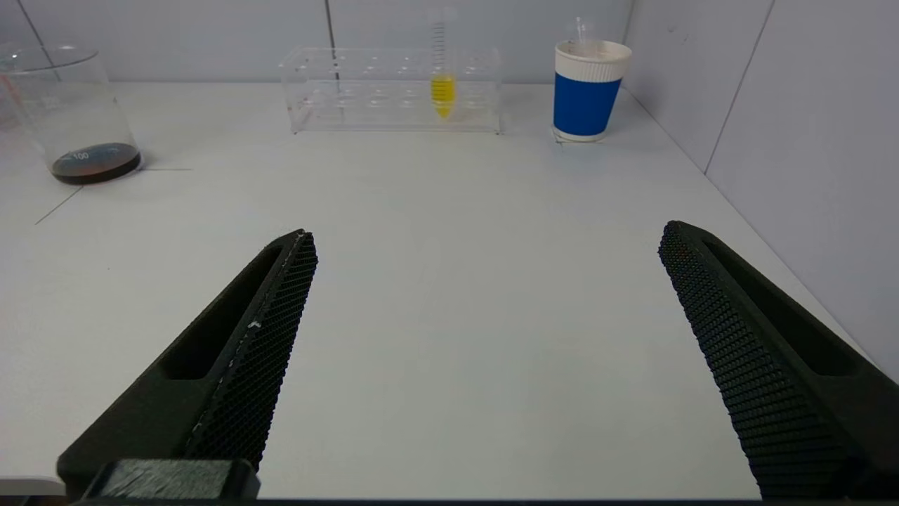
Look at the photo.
the blue paper cup major axis length: 10.9 cm
the blue paper cup est. width: 6.2 cm
depth at the blue paper cup: 44.1 cm
